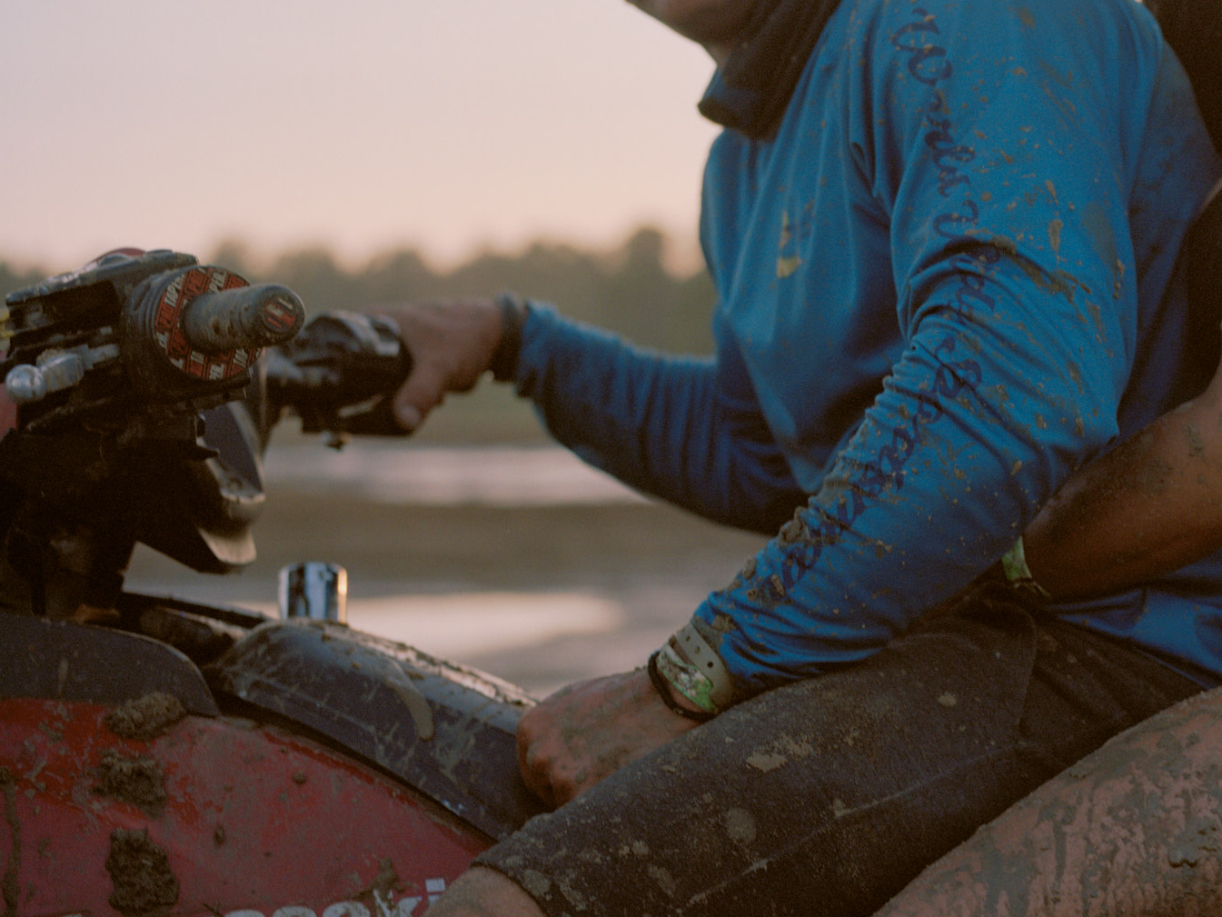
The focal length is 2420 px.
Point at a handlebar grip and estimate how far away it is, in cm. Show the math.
Location: (242, 318)
Edges: (183, 327), (302, 309)
Size in the image = √((302 - 183)² + (327 - 309)²) = 120 px
Real size ≈ 7.9 cm
Depth = focal length · real size / size in the image = 2420 · 7.9 / 120 = 159.3 cm
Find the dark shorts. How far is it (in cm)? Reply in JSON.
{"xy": [809, 834], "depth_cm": 153.8}
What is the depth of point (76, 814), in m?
1.596
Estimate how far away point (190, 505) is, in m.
1.803
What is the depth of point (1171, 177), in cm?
171.2
